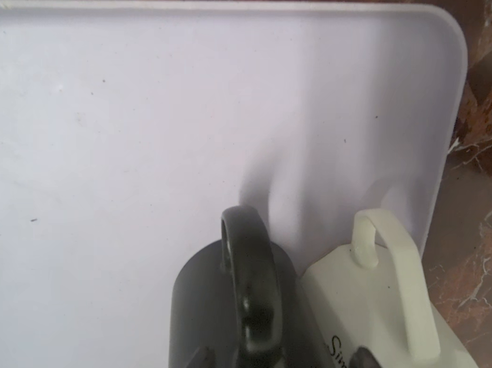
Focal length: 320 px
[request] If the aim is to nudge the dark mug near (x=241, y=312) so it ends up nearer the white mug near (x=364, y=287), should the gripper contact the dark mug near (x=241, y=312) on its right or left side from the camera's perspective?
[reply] Left
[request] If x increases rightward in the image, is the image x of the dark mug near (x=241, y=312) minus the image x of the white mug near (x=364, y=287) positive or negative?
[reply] Negative
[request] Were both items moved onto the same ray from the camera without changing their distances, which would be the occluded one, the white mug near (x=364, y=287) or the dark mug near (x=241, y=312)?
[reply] The white mug
